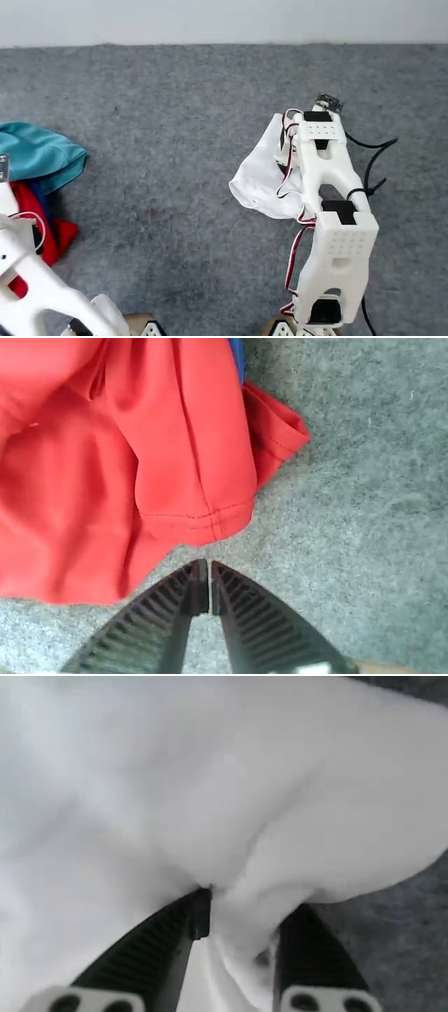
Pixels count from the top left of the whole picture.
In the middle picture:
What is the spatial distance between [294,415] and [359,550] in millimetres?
88

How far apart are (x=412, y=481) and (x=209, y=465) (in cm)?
11.9

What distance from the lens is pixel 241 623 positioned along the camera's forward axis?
0.097 metres

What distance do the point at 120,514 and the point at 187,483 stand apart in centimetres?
5.6

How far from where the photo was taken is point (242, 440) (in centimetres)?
15.6

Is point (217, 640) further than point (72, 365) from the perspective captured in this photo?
Yes

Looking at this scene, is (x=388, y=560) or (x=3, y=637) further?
(x=3, y=637)

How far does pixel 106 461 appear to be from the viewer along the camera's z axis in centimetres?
17.0

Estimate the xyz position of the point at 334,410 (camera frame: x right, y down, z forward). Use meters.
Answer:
(0.061, -0.052, 0.196)

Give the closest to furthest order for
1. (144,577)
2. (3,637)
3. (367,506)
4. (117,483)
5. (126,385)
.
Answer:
(126,385), (117,483), (367,506), (144,577), (3,637)

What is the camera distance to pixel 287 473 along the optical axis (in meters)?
0.205

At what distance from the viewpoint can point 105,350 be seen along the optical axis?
0.136m

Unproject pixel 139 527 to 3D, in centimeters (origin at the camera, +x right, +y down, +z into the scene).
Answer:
(-5.0, 1.3, 20.8)

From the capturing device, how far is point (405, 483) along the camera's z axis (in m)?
0.198

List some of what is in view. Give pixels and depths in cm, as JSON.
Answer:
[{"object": "red shirt", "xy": [112, 463], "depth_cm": 17.1}]

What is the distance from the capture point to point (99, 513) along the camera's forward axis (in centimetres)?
18.8

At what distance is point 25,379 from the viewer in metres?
0.116

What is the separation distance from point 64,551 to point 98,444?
6.1 cm
